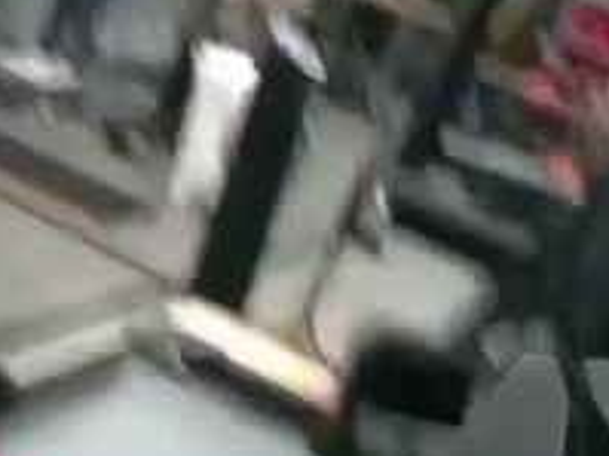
- sensor-to-surface at <172, 402> distance: 0.8 metres
- the surface at <117, 179> distance from viewpoint: 4.3 metres
- est. distance the surface at <117, 179> to the surface at <172, 402>: 3.6 metres
- viewer distance to the surface at <353, 35>: 5.1 metres
- the surface at <408, 145> depth from viewpoint: 1.2 metres
- depth reading for the surface at <133, 286>: 3.3 metres
